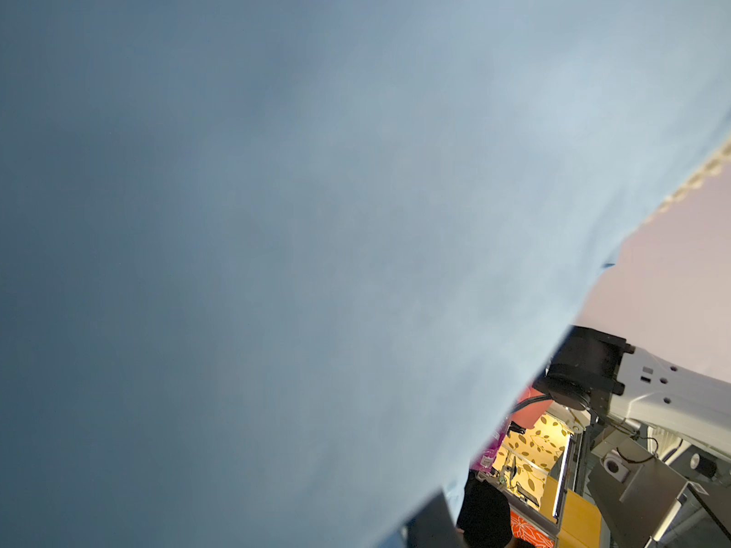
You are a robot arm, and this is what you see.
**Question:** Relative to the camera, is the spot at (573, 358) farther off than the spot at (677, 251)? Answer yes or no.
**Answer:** No

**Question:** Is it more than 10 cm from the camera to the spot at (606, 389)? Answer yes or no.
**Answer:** Yes

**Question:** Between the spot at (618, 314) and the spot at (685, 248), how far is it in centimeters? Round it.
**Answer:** 16 cm

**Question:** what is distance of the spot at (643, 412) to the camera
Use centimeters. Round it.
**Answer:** 27 cm

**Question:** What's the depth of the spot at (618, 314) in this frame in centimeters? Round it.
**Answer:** 58 cm

